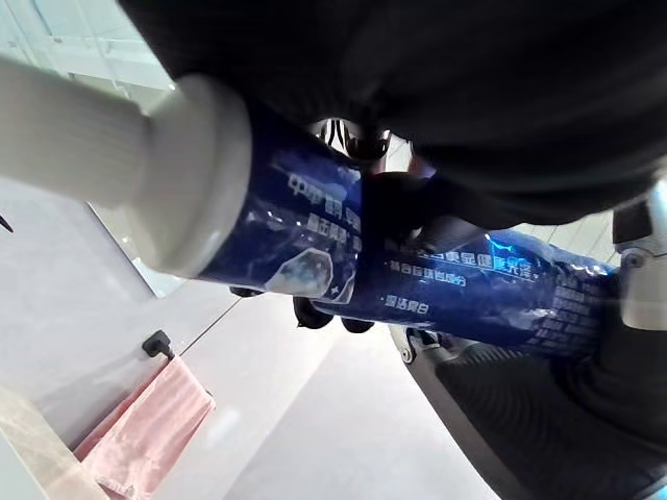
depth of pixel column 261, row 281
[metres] 0.072 metres.
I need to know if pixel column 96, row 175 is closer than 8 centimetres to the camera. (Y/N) Y.
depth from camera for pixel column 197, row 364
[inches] 34.9 inches.
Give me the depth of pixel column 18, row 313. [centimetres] 49.9 centimetres.
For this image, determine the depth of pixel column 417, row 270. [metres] 0.098 metres.
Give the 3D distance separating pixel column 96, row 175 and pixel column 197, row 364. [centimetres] 96.3 centimetres.
